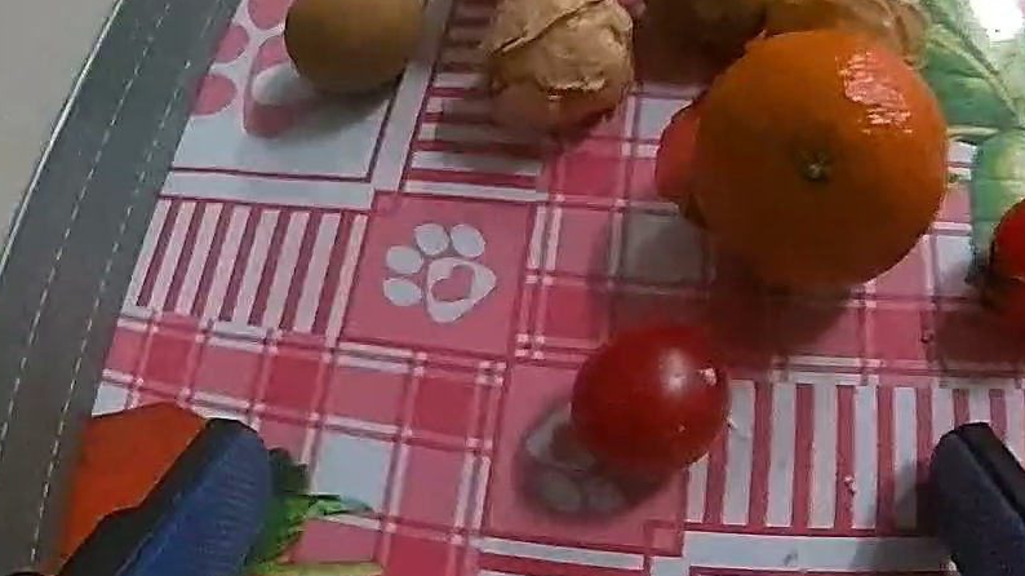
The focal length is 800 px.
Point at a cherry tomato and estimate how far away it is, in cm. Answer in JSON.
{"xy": [655, 389], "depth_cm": 10.4}
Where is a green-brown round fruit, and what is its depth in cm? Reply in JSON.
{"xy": [354, 22], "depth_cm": 13.9}
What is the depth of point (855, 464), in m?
0.114
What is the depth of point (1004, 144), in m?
0.141
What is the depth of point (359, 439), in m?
0.121
